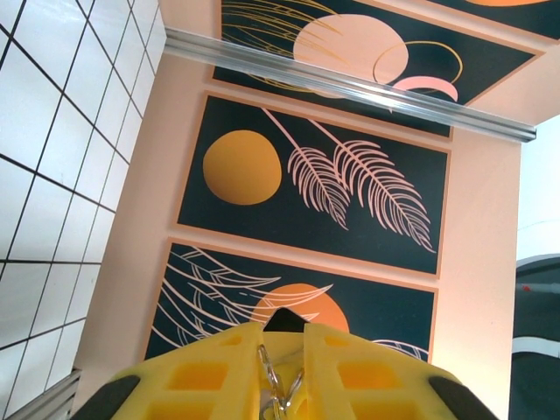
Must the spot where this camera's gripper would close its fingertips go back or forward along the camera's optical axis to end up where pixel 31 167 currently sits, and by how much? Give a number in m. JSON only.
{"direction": "forward", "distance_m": 0.280}

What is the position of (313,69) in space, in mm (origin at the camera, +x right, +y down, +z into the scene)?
(84, -340, 824)

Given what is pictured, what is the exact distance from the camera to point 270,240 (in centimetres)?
77.2

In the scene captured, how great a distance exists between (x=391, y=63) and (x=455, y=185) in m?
0.341

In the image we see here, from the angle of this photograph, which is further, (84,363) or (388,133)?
(388,133)

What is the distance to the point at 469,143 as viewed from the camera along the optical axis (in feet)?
2.900

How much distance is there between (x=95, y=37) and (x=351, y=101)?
586 mm

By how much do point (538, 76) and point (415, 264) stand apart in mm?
475

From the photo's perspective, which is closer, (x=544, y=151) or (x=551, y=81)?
(x=551, y=81)

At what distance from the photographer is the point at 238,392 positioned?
0.060 meters

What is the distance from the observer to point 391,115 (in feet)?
2.835

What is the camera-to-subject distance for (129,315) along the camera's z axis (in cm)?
69.6

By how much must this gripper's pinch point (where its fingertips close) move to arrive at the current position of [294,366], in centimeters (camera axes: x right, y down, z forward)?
(0.3, 1.0, 0.5)

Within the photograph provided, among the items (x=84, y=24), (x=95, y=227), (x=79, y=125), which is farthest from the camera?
(x=95, y=227)

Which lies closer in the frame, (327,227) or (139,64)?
(139,64)

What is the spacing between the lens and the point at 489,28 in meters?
0.624

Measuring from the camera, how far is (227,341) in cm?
7.9

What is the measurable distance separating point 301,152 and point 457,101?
0.412 meters

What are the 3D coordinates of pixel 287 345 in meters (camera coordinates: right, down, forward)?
(0.003, 0.041, 0.107)

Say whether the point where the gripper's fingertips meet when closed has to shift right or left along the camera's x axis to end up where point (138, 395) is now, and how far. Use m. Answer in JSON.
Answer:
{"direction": "left", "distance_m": 0.025}

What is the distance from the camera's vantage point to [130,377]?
6.4 cm

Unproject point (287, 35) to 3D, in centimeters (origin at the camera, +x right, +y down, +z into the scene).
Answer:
(1.9, -37.7, 73.4)

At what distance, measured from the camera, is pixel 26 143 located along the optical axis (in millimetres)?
359

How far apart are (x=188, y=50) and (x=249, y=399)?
85.8 centimetres

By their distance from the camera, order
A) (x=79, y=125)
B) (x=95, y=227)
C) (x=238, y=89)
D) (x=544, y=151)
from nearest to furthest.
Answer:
(x=79, y=125)
(x=95, y=227)
(x=238, y=89)
(x=544, y=151)

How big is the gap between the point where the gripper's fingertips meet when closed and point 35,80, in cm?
39.7

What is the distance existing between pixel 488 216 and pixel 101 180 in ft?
2.861
